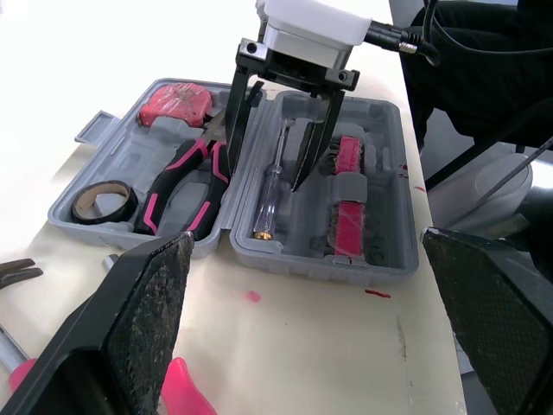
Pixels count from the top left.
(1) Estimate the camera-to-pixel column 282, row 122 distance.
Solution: Close to 12.0 inches.
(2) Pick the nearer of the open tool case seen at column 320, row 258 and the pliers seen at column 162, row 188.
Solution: The open tool case is closest.
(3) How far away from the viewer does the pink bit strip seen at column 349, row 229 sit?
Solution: 8.6 inches or so.
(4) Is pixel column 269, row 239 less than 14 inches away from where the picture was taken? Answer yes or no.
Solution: yes
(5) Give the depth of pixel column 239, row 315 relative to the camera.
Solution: Roughly 7.8 inches from the viewpoint.
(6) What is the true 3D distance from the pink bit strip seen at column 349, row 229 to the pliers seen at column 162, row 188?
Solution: 5.2 inches or so.
